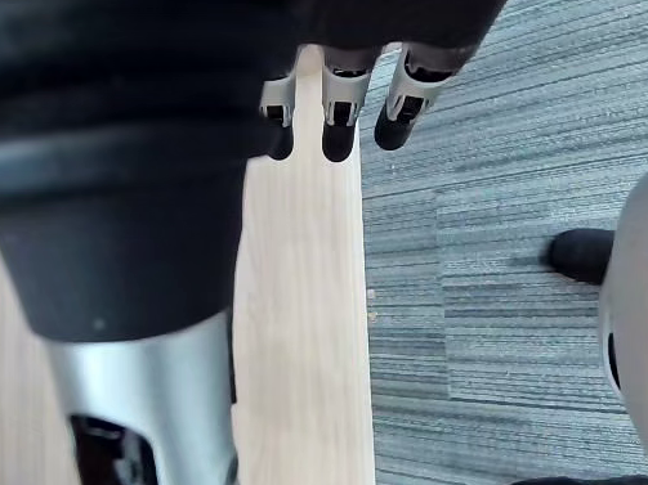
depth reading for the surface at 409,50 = 0.111 meters
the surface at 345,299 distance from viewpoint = 0.614 meters
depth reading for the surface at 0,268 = 0.331 meters
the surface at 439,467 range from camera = 0.592 meters
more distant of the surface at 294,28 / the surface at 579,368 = The surface at 579,368
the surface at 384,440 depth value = 0.629 meters
